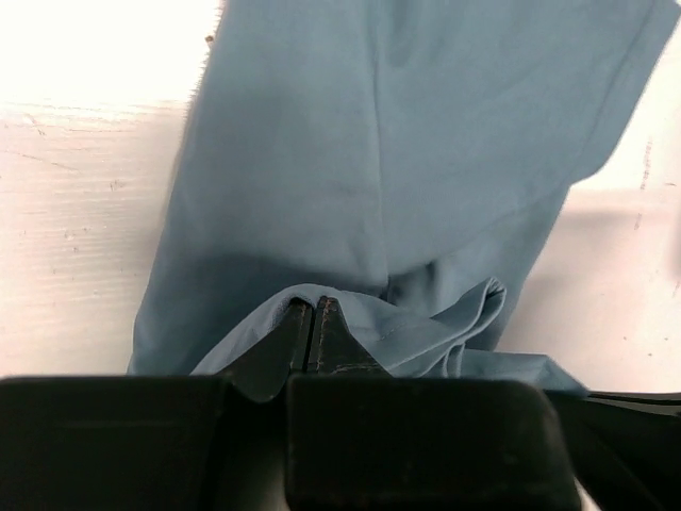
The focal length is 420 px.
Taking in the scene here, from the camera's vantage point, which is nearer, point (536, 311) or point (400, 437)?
point (400, 437)

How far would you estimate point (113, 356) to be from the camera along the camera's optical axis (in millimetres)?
220

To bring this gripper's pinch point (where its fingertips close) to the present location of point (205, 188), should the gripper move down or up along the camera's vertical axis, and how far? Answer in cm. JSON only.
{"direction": "up", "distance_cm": 5.0}

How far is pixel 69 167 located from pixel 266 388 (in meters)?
0.167

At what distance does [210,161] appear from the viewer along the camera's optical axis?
0.192 meters

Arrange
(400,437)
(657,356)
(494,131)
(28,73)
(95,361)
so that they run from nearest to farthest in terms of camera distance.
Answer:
(400,437), (28,73), (95,361), (494,131), (657,356)

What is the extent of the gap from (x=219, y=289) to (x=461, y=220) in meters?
0.146

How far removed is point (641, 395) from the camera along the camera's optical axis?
0.686ft

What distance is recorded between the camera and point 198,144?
0.189m

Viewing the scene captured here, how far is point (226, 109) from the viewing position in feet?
0.617

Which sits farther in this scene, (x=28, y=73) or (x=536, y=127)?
(x=536, y=127)

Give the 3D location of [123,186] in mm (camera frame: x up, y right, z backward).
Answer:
(34, -97, -194)

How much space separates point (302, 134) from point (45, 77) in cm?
10.9

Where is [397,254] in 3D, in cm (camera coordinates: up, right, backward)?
(0.3, 3.8, -24.3)

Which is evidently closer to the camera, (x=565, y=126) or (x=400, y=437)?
(x=400, y=437)

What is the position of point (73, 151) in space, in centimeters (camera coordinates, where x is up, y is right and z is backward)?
(4.7, -11.4, -18.2)

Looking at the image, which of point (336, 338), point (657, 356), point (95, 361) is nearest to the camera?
point (336, 338)

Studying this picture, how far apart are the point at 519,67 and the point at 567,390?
18.1cm

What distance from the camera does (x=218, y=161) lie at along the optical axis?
0.194 metres

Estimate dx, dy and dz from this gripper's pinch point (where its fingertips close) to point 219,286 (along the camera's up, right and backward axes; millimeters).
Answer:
(3, -53, -65)

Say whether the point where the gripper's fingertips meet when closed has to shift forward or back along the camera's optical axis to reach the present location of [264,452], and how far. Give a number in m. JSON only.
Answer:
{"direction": "back", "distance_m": 0.092}

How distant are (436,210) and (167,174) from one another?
0.147 metres

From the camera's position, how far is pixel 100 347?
216 millimetres

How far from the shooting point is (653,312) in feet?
1.234

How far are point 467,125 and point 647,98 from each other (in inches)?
6.09

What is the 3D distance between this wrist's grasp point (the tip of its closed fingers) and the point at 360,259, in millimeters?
87

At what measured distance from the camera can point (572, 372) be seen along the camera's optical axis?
36.6 centimetres
